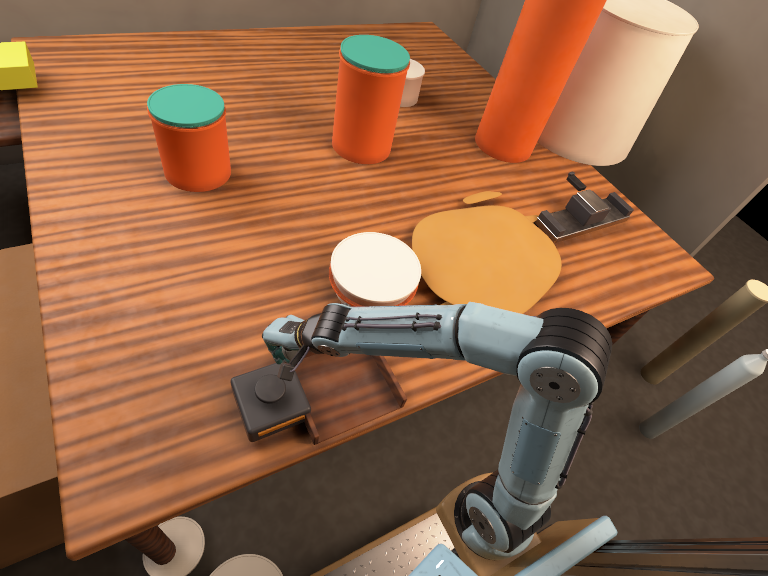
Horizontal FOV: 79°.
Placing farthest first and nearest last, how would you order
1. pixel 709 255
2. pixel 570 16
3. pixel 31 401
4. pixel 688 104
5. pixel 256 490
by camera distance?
pixel 709 255
pixel 688 104
pixel 256 490
pixel 570 16
pixel 31 401

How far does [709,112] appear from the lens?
2.043 meters

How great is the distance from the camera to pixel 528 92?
1.722 metres

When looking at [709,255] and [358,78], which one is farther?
[709,255]

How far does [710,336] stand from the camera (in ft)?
6.426

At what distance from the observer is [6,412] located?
4.066 ft

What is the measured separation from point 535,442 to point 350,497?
126.0cm

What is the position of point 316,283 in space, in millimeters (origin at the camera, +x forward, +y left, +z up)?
(1383, 202, 13)

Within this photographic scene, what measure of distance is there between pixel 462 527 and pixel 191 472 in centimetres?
58.6

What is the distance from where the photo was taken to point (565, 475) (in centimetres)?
70.5

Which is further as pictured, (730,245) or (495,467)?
(730,245)

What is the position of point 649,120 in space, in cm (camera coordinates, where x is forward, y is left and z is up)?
(228.4, -131.2, 82.7)

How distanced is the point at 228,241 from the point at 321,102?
35.47 inches

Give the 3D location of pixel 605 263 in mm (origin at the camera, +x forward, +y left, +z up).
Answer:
(1662, -796, 88)

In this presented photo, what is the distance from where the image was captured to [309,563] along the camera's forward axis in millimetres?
1572

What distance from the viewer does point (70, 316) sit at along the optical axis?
1183mm

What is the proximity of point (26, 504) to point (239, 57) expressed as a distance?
1882 mm

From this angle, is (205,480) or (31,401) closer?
(205,480)

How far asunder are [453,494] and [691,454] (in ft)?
5.555

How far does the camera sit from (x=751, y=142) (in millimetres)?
1935

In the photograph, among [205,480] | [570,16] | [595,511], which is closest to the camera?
[205,480]

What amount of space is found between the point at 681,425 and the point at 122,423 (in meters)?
2.306

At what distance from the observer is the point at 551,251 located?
1597 millimetres
